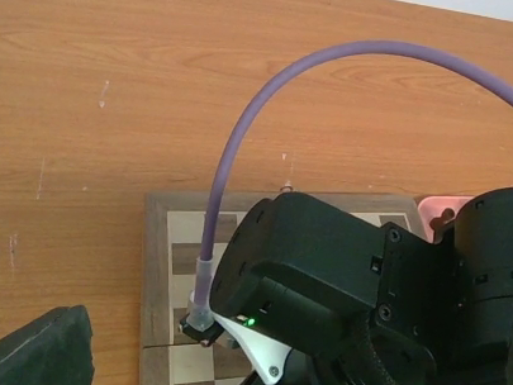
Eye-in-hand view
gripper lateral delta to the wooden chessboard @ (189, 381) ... left by 0.08 m
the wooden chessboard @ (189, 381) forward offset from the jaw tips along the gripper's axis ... 0.20 m
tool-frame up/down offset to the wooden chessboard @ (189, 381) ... down by 0.24 m
